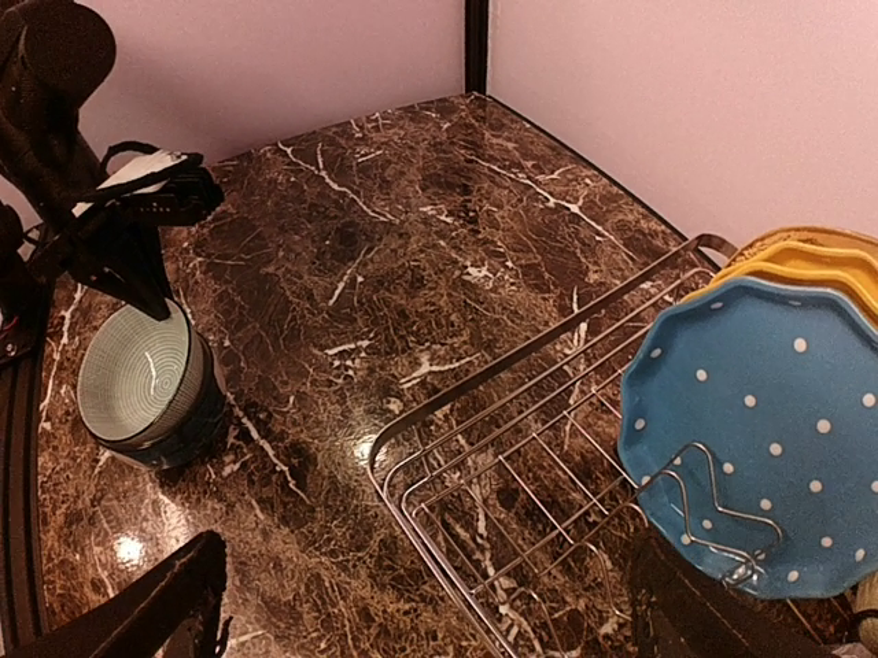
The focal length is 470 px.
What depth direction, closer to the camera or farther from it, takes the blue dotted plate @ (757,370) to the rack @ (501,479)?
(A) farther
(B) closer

A

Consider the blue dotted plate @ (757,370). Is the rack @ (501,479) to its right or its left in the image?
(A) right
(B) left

B

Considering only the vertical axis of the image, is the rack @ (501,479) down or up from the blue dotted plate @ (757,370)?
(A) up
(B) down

B

